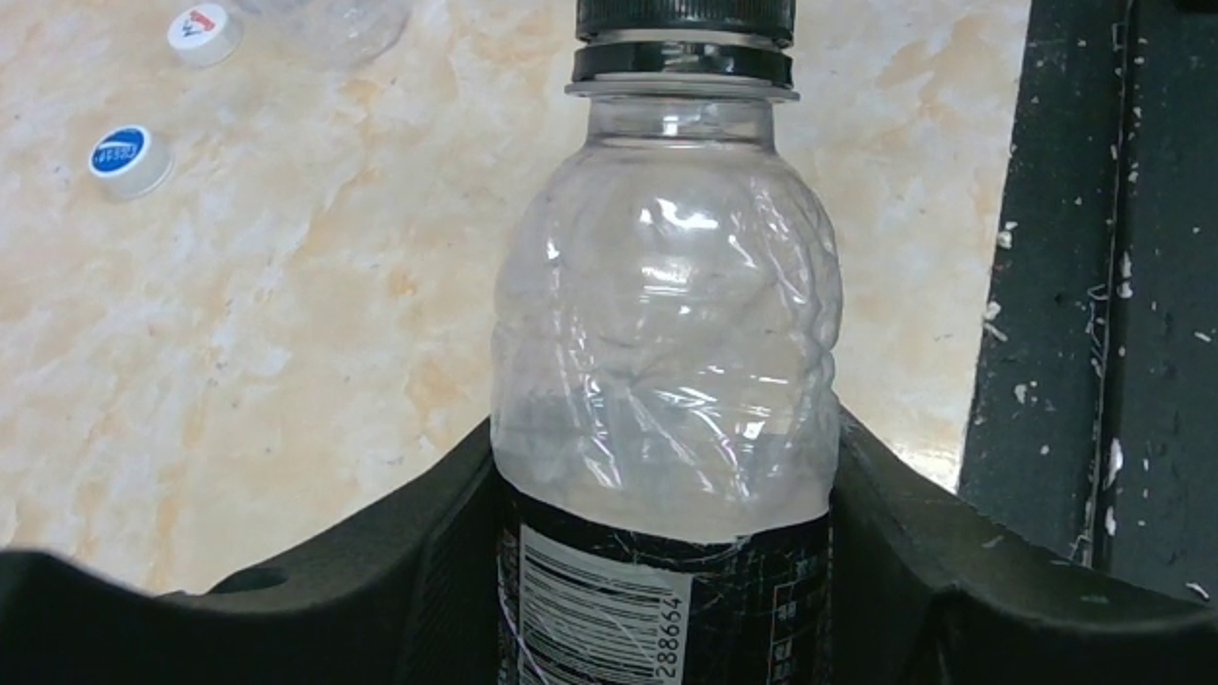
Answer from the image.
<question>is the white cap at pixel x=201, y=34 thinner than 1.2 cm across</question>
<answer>nope</answer>
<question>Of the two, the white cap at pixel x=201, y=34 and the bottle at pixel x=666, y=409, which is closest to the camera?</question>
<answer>bottle</answer>
